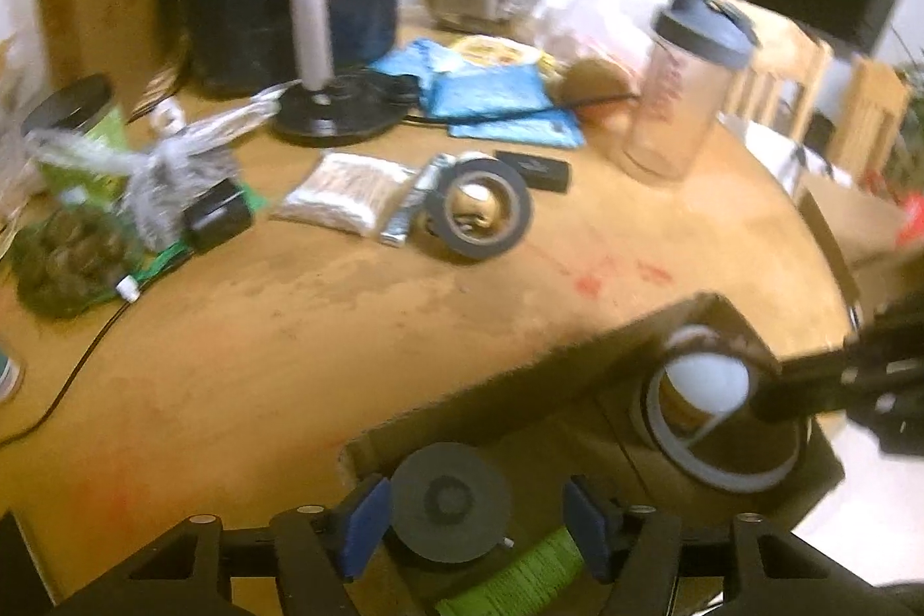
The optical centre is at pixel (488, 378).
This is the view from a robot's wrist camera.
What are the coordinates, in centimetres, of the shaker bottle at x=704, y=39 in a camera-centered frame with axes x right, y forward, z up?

(18.0, 29.8, 26.9)

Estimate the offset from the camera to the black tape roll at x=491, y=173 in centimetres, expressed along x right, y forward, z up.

(0.8, 33.5, 14.4)

